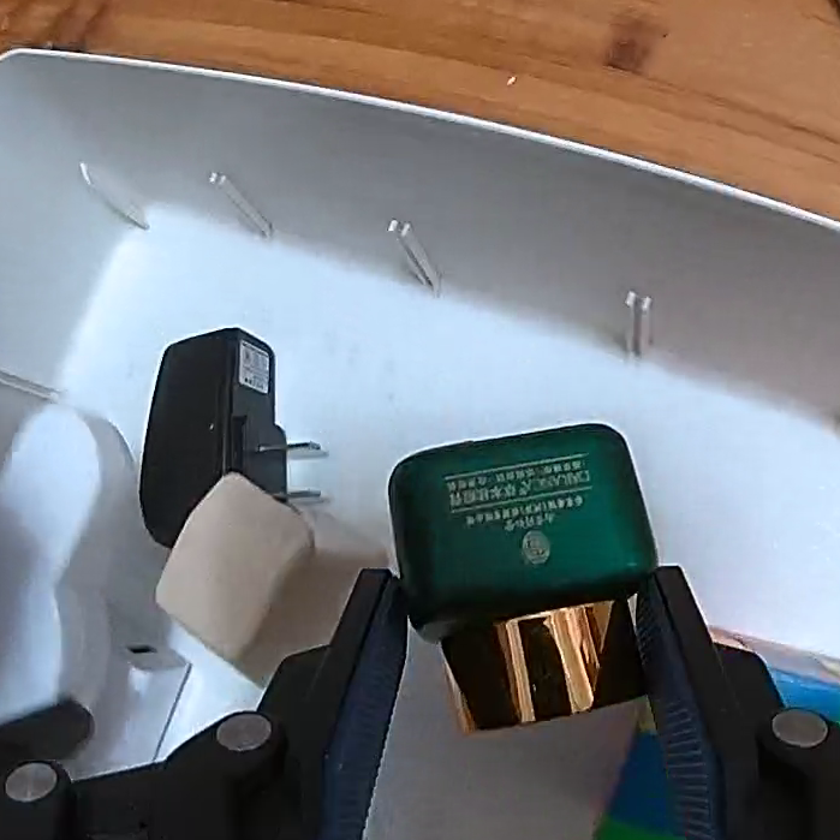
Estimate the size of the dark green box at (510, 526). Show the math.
True size ≈ 3.8 cm
Opposite edges: (396, 553), (642, 496)
Size in pixels = √((642 − 396)² + (553 − 496)²) = 253 px
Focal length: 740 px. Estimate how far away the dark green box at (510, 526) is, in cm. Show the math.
Depth = focal length × true size ÷ size in pixels = 740 × 3.8 ÷ 253 = 11.1 cm
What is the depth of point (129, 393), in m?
0.207
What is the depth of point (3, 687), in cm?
12.9
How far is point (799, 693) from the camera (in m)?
0.113
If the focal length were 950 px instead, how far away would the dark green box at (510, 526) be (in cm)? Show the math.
Depth = focal length × true size ÷ size in pixels = 950 × 3.8 ÷ 253 = 14.3 cm
